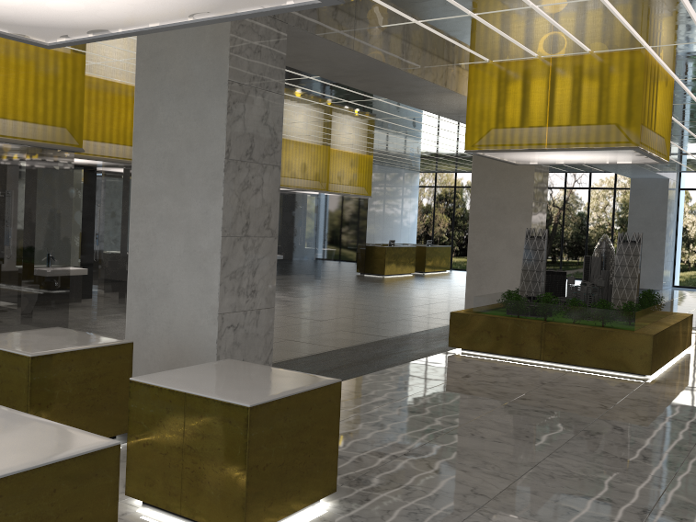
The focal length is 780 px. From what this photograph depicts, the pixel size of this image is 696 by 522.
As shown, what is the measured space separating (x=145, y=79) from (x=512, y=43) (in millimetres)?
7190

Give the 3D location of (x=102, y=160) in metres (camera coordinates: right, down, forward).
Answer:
(-5.89, -2.46, 18.34)

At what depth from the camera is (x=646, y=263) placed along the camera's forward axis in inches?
1679

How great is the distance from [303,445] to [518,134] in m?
10.9

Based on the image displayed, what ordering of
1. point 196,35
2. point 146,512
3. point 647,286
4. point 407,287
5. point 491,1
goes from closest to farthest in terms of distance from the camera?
1. point 146,512
2. point 196,35
3. point 491,1
4. point 407,287
5. point 647,286

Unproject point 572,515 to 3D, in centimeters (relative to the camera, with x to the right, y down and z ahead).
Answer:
(198, 234, 800)

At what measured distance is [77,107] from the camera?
50.9 feet

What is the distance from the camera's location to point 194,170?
10.2m

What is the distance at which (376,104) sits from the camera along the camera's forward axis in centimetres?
2232

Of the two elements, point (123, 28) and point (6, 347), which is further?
point (6, 347)

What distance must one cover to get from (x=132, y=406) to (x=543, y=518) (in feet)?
12.7

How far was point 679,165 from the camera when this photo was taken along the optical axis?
4101 centimetres

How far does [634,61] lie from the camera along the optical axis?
50.6ft

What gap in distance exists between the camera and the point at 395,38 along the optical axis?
14211 mm

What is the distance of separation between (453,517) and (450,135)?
77.1ft

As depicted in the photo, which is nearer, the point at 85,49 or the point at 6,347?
the point at 6,347

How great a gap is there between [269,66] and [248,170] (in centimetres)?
150

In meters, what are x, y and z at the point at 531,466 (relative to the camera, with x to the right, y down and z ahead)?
(1.94, 2.27, 9.47)

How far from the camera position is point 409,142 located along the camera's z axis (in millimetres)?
32825

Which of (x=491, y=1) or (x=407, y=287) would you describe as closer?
(x=491, y=1)

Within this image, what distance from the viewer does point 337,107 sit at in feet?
75.3

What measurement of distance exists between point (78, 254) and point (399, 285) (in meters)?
17.3

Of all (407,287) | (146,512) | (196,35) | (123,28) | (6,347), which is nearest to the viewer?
(123,28)
